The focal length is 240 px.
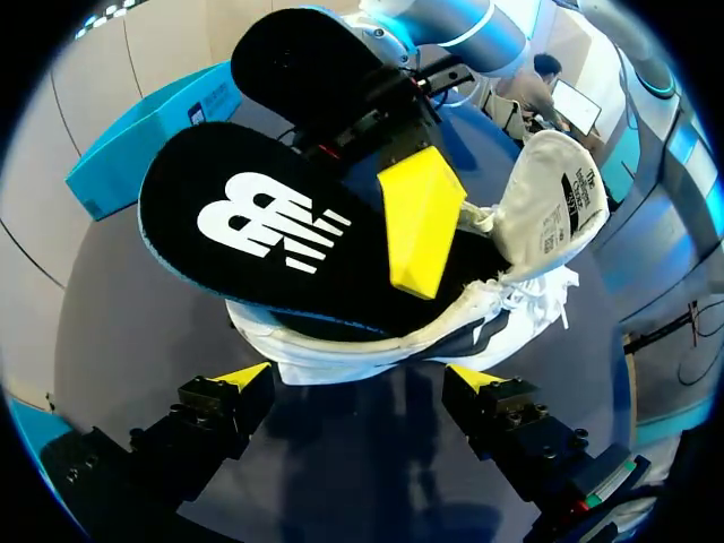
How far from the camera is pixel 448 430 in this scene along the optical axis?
157 millimetres

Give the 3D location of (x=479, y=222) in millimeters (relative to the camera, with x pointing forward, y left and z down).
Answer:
(125, -69, -32)

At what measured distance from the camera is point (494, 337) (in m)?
0.147

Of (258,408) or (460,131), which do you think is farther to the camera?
(460,131)

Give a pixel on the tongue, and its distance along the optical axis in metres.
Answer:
(554,192), 0.079 metres

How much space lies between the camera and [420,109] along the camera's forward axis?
0.087 meters

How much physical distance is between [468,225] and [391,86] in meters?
0.087

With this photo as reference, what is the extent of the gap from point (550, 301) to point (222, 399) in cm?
21.2

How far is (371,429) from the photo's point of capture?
159 millimetres

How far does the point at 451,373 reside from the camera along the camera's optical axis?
3.77 inches

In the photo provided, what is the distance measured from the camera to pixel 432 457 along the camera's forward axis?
14.6cm

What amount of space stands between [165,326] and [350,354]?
8.34 inches

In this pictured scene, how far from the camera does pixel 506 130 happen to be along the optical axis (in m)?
1.402

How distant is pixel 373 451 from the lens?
0.490 feet

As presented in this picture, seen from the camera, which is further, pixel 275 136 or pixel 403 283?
pixel 275 136

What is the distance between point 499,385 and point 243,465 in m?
0.197

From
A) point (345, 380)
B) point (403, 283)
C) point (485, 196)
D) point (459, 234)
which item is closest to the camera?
point (403, 283)

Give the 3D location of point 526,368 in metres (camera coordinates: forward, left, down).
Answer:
(0.181, -0.164, 0.090)
